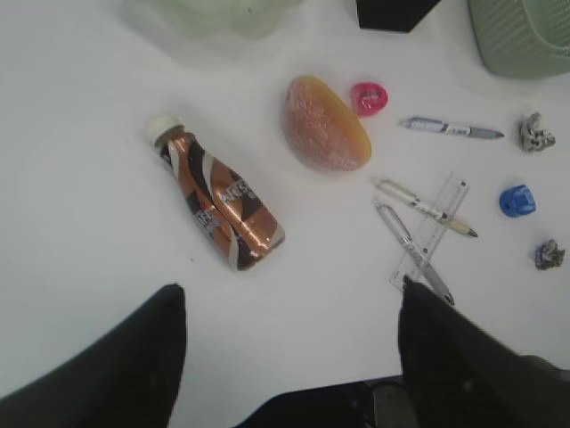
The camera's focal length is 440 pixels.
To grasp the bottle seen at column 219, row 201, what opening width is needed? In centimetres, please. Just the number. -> 5.2
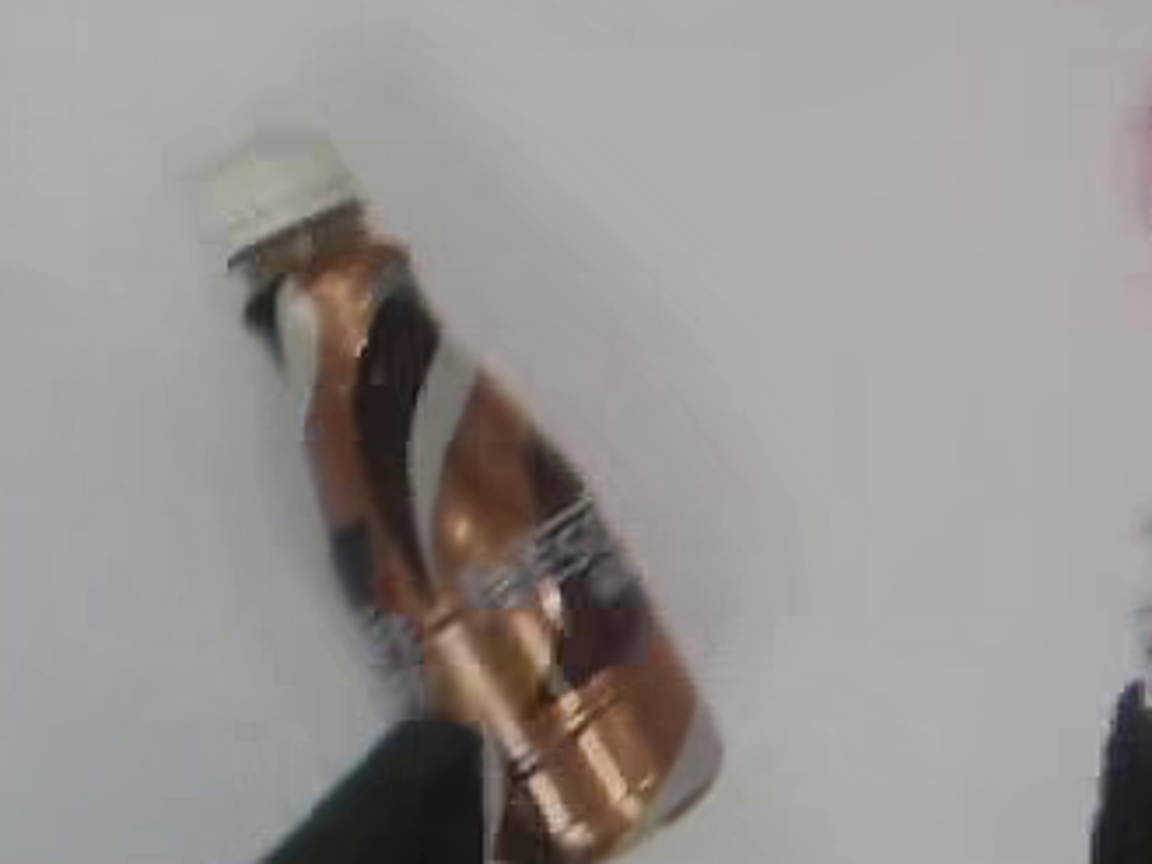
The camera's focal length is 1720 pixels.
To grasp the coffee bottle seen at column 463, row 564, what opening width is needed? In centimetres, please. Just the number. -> 4.9
